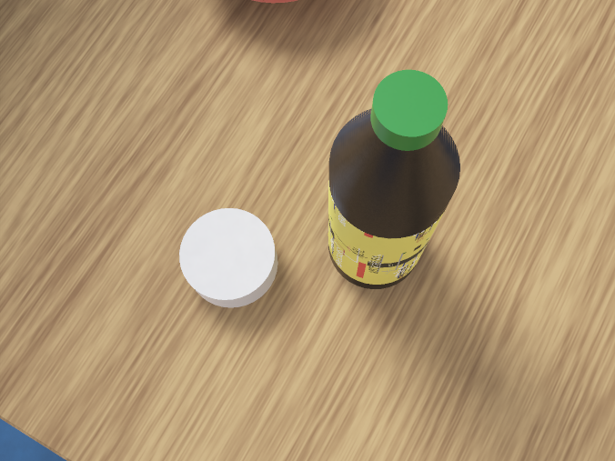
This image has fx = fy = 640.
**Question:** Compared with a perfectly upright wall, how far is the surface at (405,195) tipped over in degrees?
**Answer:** approximately 26 degrees

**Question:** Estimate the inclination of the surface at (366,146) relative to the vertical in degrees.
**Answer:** approximately 26 degrees

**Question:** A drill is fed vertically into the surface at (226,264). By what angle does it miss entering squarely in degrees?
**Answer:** approximately 0 degrees

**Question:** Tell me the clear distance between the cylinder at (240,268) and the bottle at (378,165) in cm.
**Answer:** approximately 3.6 centimeters

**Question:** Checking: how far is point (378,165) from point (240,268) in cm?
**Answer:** approximately 16.4 centimeters

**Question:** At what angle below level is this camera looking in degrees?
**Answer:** approximately 72 degrees

